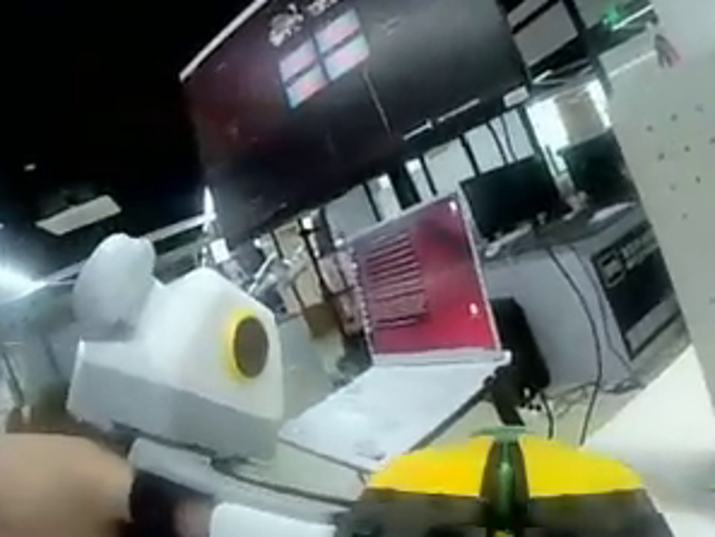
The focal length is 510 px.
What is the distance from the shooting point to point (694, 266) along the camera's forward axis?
0.352 m

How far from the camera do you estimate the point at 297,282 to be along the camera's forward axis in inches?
193.51

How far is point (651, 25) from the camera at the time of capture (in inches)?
116.93

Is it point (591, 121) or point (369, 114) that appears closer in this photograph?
point (369, 114)

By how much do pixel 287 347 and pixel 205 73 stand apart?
12.254 feet

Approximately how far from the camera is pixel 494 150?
202.63 inches

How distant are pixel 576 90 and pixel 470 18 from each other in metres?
3.956

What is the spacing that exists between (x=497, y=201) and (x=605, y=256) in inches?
32.34

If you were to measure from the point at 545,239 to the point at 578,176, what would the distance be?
1490 millimetres

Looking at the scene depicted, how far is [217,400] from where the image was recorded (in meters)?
0.168

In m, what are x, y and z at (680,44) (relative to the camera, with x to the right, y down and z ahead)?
(1.721, -1.221, 2.175)

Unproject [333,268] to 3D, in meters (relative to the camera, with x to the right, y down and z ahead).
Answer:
(-0.212, 0.003, 4.486)

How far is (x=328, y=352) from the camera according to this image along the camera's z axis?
459.7cm

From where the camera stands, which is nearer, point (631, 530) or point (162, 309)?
point (631, 530)

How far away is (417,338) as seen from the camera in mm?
828

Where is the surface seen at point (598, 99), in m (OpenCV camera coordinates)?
(1.976, -1.404, 3.733)

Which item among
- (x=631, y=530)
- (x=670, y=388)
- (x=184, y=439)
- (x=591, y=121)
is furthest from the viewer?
(x=591, y=121)

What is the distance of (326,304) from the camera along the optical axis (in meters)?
4.687

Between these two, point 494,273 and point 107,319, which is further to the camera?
point 494,273

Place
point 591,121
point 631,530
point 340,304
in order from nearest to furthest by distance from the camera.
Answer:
point 631,530, point 591,121, point 340,304

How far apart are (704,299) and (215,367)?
0.382 metres

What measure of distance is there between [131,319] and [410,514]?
129 millimetres

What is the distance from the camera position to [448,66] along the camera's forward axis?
1.923 feet
